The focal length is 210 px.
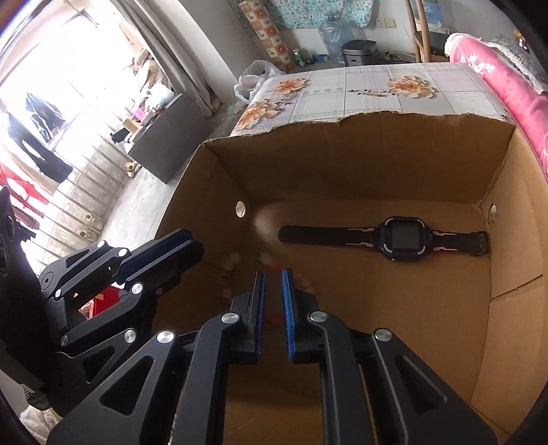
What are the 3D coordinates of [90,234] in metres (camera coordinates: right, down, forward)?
(-1.948, 0.092, 1.637)

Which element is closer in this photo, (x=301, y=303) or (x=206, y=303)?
(x=301, y=303)

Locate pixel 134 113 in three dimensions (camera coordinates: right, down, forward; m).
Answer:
(-1.052, -0.866, 1.189)

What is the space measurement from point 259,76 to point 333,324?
167.2 centimetres

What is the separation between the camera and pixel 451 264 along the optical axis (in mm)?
143

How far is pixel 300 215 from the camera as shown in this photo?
0.791 feet

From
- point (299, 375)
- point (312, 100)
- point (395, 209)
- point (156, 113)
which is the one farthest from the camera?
point (156, 113)

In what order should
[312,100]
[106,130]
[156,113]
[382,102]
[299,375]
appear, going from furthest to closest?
[106,130] > [156,113] > [312,100] > [382,102] > [299,375]

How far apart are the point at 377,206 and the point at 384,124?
0.100 m

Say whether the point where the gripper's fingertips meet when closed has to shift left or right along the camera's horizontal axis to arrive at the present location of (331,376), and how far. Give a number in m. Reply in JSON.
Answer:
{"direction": "right", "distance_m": 0.017}

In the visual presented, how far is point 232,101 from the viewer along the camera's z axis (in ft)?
5.175

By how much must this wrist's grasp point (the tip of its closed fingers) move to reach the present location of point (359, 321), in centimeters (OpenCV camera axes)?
(7.7, 4.9, 3.5)

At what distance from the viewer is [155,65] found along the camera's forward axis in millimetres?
1165

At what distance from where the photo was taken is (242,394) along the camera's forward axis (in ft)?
0.435

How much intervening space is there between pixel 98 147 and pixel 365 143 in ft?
8.310

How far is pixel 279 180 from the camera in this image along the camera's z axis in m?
0.226

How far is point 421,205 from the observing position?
18.2cm

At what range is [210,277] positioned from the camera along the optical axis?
209mm

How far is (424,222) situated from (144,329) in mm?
241

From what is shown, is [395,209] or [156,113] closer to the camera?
[395,209]

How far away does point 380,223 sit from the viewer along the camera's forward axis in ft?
0.643

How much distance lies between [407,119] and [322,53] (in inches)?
76.46

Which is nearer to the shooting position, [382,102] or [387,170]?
[387,170]

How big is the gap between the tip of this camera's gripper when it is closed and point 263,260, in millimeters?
106

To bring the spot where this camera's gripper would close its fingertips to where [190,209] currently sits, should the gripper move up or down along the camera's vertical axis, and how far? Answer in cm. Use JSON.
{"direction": "up", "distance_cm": 5.2}

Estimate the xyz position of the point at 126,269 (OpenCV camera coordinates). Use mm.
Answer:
(-89, 26, 104)

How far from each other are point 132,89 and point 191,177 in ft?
7.530
